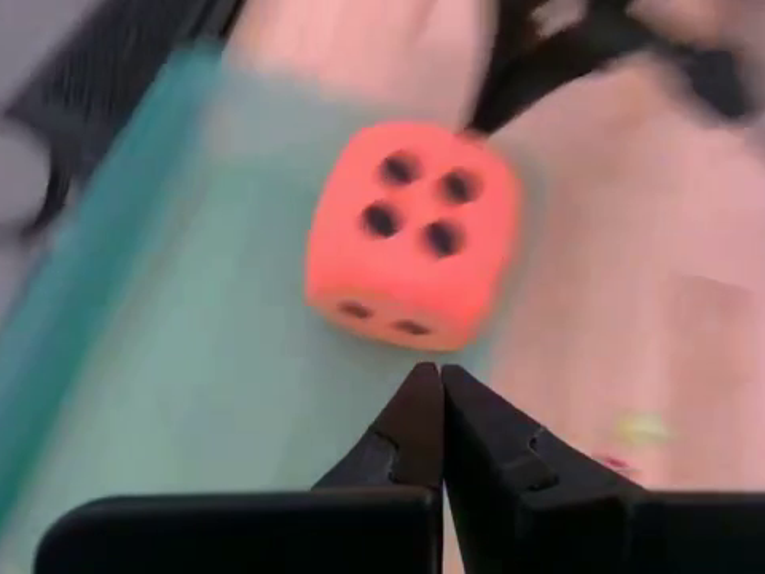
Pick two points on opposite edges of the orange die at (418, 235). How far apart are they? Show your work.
Actual span ≈ 7.8 cm
Edge pixels: (318, 207), (506, 261)
Span in the image = √((506 − 318)² + (261 − 207)²) = 196 px
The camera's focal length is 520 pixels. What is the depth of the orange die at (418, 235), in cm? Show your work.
Distance = focal length × actual span / span in the image = 520 × 7.8 / 196 = 20.7 cm
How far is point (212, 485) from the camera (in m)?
0.239
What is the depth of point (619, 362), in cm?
27.6
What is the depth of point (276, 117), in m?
0.310
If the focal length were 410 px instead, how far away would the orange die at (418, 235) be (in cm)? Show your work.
Distance = focal length × actual span / span in the image = 410 × 7.8 / 196 = 16.3 cm
